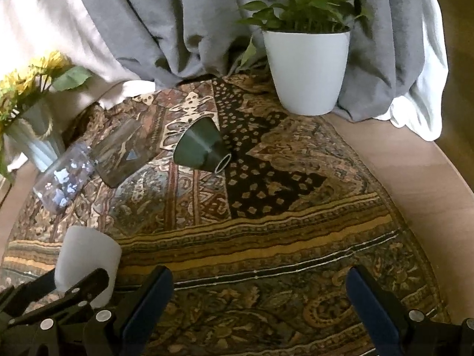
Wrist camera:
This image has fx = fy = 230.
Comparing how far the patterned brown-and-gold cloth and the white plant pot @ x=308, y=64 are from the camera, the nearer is the patterned brown-and-gold cloth.
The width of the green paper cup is 67 millimetres.
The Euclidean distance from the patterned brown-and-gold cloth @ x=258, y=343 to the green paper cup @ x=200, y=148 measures 216 millimetres.
